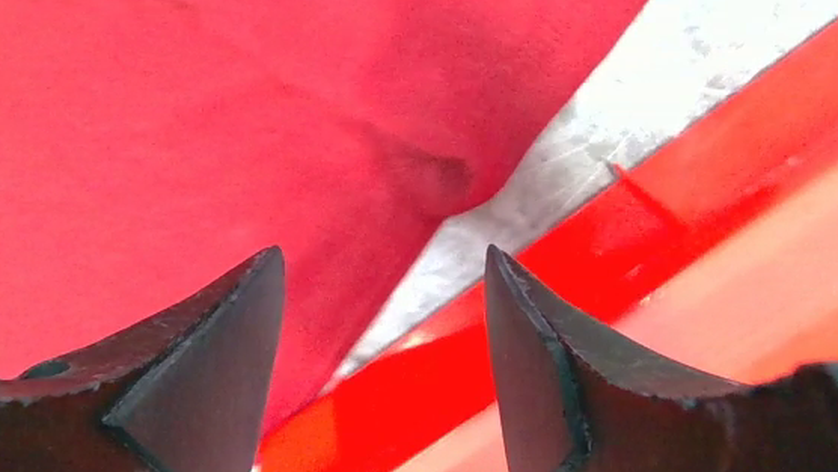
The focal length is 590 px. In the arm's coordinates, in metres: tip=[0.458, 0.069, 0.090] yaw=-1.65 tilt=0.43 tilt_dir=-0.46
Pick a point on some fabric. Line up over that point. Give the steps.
Fabric: pixel (204, 47)
Where the gripper would land: (354, 144)
Offset right in the picture ≈ -0.048 m
Offset up in the picture ≈ 0.038 m
Picture right, in the arm's axes = (cos(yaw), sin(yaw)) = (cos(-1.65), sin(-1.65)) = (-0.079, -0.997)
Picture up, in the arm's axes = (-sin(yaw), cos(yaw)) = (0.997, -0.079)
Move = offset right × picture right + offset up × picture up = -0.048 × (-0.079, -0.997) + 0.038 × (0.997, -0.079) = (0.042, 0.045) m
New position = tip + move = (0.458, 0.069) + (0.042, 0.045) = (0.500, 0.114) m
Length of the move = √(0.042² + 0.045²) = 0.062 m
Lined up already (within 0.02 m)? 0.062 ≥ 0.02, so no
